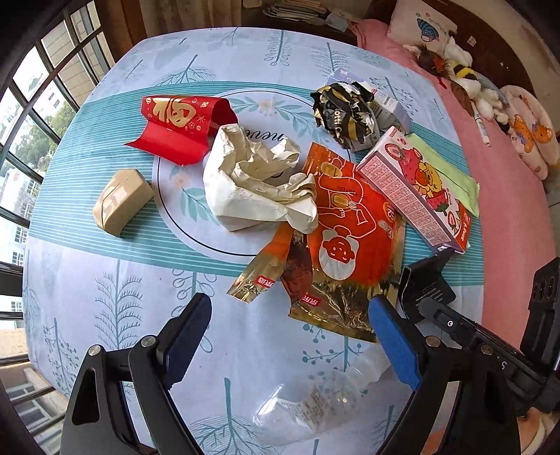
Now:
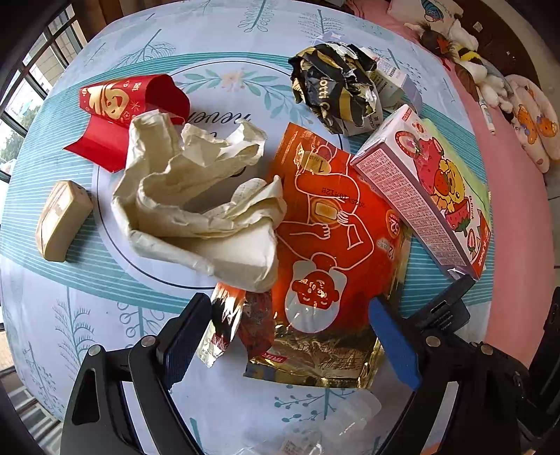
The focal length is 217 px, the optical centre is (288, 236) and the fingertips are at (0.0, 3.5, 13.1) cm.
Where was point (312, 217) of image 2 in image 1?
[331, 204]
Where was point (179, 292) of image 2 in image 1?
[231, 259]
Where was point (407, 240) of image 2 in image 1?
[402, 227]
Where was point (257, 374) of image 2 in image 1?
[298, 316]
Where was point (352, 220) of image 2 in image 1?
[359, 207]
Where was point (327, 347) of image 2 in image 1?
[345, 296]
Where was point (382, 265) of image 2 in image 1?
[383, 238]
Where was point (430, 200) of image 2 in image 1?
[414, 189]
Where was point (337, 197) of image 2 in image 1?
[348, 192]
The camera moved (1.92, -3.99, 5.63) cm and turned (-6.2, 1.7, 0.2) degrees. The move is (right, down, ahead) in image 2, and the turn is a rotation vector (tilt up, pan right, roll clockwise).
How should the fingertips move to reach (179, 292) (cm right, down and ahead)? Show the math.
Same point in image 1: (231, 259)
Lens distortion: too large to triangulate
Depth: about 13.4 cm
Right of the camera: about -7.6 cm
Down from the camera: about 3.9 cm
Offset = (right, down, depth) - fingertips = (-7.6, 3.9, 13.4) - (0.0, 3.5, 13.1) = (-7.6, 0.4, 0.3) cm
Between the fingers? no
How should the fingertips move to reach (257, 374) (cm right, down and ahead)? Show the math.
Same point in image 1: (298, 316)
Lens distortion: too large to triangulate
Depth: about 11.6 cm
Right of the camera: about -1.9 cm
Down from the camera: about 8.7 cm
Offset = (right, down, depth) - fingertips = (-1.9, 8.7, 11.6) - (0.0, 3.5, 13.1) = (-1.9, 5.2, -1.5) cm
Between the fingers? no
